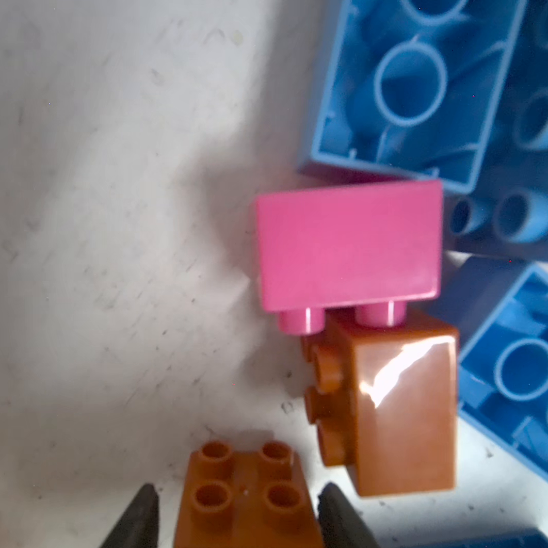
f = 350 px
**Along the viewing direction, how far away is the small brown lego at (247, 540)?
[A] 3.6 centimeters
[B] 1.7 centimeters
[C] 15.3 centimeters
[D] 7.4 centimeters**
D

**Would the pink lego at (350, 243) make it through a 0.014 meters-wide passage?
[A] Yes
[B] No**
B

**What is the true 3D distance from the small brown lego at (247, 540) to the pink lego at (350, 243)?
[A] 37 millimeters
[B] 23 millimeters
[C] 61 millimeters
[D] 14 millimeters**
C

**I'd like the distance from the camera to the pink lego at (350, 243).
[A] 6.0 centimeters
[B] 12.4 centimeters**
A

